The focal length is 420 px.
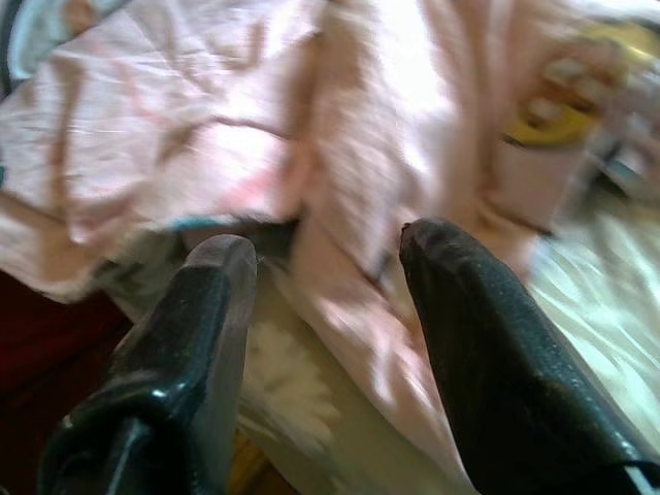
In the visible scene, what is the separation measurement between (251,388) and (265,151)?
160mm

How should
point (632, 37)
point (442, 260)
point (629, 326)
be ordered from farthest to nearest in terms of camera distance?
point (629, 326), point (632, 37), point (442, 260)

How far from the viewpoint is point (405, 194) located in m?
0.23

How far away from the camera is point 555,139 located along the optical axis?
21.2cm

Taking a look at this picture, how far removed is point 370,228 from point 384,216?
0.034 ft

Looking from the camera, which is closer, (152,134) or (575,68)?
(575,68)

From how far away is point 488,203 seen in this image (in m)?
0.24

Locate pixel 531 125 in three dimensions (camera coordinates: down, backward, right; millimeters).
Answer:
(-64, -221, 113)

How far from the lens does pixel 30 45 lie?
0.33 meters

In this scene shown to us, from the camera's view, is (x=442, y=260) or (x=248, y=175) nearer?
(x=442, y=260)

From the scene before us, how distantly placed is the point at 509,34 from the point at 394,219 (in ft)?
0.42

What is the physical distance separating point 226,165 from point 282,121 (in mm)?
49

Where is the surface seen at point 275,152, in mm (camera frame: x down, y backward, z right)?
(-54, -245, -29)

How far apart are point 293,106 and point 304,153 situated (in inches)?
1.40

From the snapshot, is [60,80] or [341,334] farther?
[60,80]

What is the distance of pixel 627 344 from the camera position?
23.4 cm

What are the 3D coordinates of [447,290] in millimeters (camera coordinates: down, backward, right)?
(8, -73, 22)

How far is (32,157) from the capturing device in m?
0.31

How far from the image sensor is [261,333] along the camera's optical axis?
272mm

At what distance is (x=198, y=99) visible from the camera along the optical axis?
336 millimetres

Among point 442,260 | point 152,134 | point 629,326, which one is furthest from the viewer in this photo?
point 152,134

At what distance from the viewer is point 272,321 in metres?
0.27

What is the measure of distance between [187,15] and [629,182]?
376 millimetres
